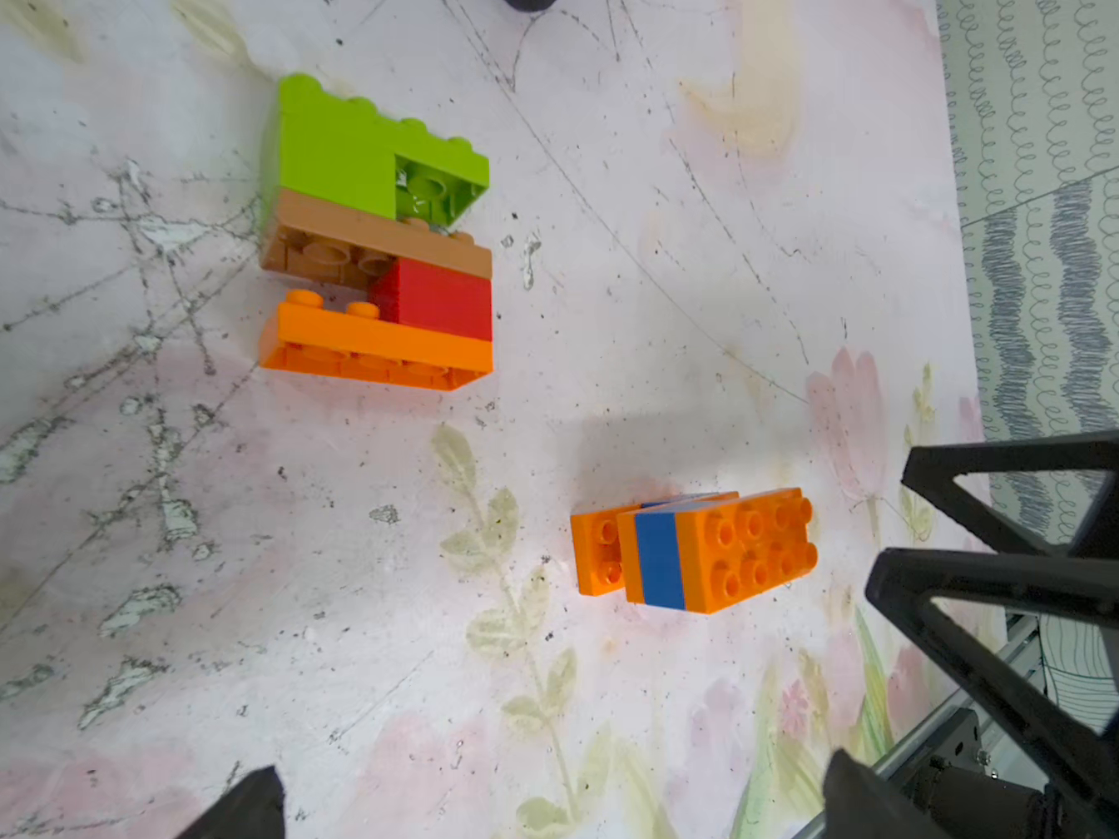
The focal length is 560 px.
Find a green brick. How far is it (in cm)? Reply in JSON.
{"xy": [344, 155], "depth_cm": 15.6}
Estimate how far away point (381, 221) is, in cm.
16.1
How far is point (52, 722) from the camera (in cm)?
13.7
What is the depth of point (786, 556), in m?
0.201
